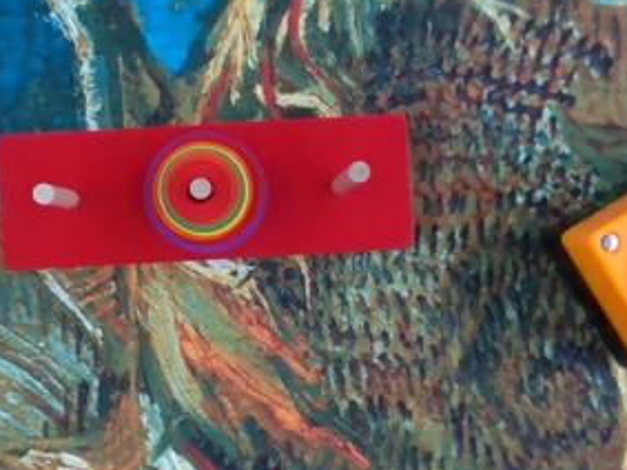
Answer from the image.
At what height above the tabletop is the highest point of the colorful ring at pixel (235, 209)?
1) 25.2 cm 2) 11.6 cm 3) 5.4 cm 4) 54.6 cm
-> 3
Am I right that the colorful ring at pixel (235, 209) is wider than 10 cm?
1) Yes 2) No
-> 2
